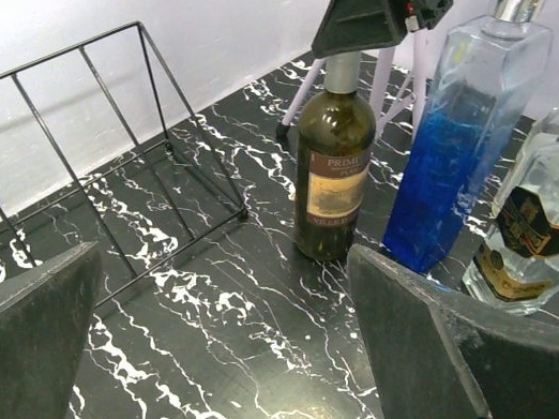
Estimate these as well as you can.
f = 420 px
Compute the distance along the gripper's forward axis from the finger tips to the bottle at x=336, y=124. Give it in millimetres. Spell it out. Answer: two hundred twelve millimetres
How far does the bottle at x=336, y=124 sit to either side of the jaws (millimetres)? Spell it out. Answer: right: ninety-seven millimetres
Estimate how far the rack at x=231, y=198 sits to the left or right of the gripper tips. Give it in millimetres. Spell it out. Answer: right: four millimetres
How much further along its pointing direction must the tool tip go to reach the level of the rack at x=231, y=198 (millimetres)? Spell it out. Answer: three hundred five millimetres
